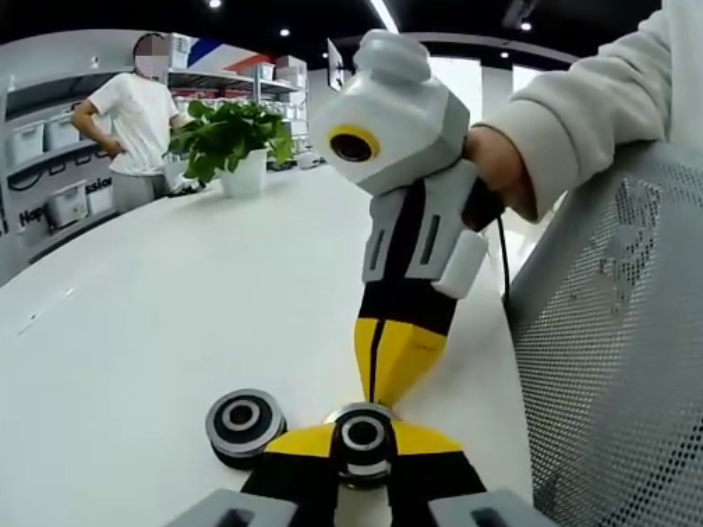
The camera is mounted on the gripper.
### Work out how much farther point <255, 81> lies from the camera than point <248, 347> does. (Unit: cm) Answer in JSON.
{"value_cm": 273.3}

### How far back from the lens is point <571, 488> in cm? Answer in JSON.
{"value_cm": 8.4}

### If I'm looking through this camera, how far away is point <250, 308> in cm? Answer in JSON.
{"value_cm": 25.3}

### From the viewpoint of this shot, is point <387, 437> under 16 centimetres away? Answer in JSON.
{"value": true}

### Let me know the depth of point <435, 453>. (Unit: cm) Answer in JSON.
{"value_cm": 7.9}

